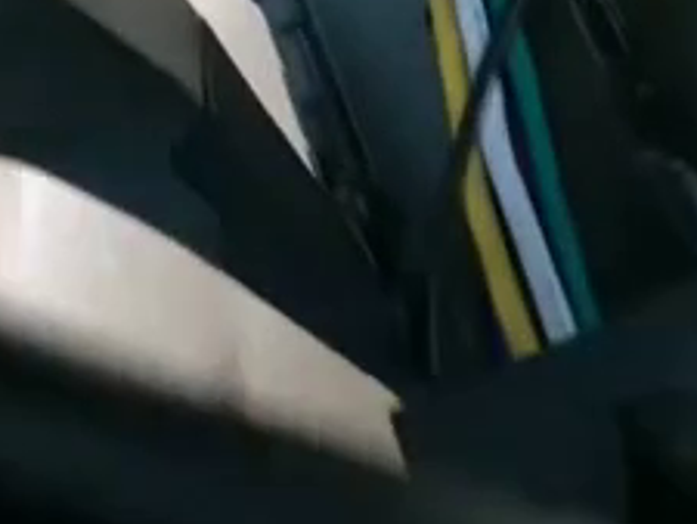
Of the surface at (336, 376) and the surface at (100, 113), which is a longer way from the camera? The surface at (336, 376)
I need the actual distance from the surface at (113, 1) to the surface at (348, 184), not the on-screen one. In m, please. Approx. 0.061 m
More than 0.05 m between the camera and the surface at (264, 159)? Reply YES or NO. YES
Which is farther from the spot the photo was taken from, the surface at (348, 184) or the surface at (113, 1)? The surface at (348, 184)
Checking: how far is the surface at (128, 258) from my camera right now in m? Approx. 0.165 m
